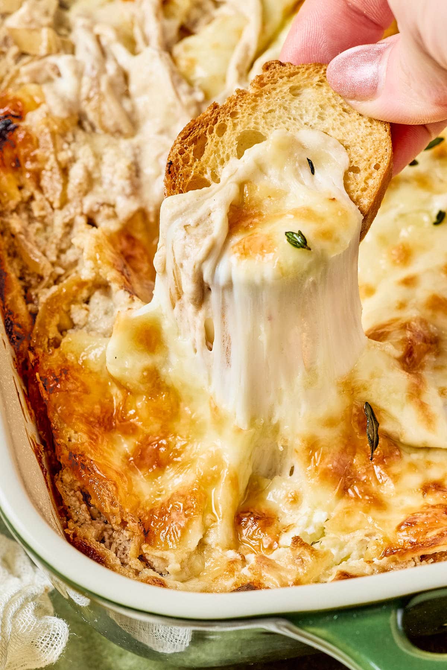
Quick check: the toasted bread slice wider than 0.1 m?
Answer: no
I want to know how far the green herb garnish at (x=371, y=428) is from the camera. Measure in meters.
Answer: 0.263 m, roughly.
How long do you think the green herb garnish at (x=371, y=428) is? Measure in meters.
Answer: Looks like 0.015 m.
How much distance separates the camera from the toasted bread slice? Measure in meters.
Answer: The depth is 0.279 m.
